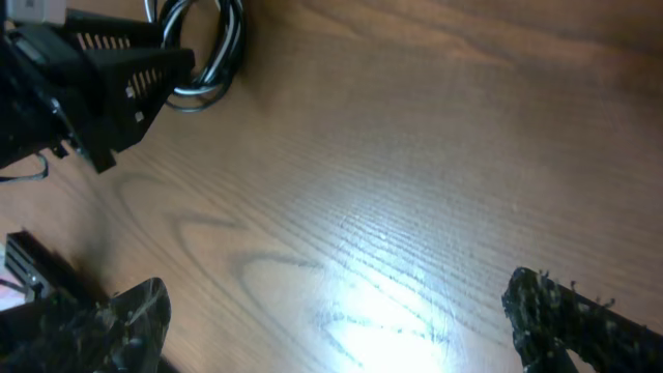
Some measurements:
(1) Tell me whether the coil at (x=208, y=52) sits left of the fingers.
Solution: Yes
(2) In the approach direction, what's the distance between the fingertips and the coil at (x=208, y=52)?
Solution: Roughly 10.7 in
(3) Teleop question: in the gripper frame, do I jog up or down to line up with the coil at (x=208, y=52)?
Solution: Up
